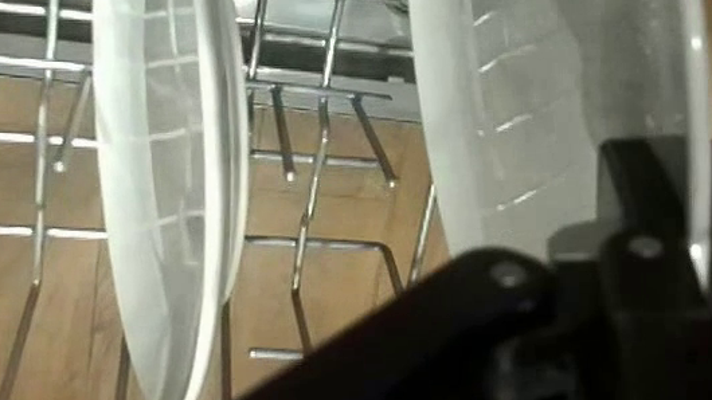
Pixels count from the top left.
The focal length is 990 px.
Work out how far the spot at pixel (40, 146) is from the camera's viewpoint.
42.8 centimeters
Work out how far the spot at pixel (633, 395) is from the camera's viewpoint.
9.1 centimeters
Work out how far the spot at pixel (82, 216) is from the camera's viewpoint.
112.1 centimeters
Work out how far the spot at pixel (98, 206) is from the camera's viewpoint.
111.6 centimeters
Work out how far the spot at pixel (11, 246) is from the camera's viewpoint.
112.5 centimeters
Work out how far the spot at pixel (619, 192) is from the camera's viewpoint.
15.0 centimeters
